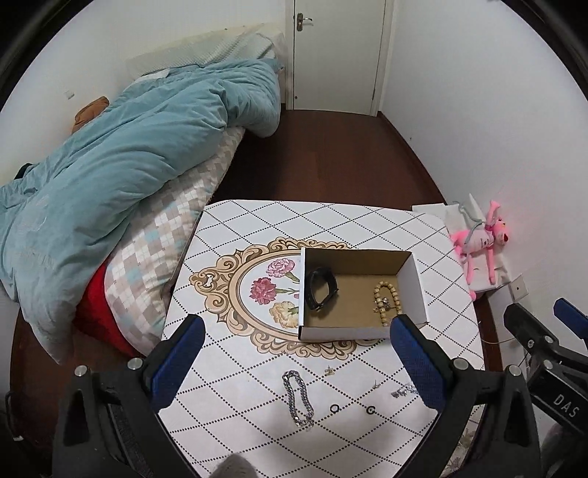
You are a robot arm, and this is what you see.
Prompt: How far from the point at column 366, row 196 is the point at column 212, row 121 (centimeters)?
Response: 93

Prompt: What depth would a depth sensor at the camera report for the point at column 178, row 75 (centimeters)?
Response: 119

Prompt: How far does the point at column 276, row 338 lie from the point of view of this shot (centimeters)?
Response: 32

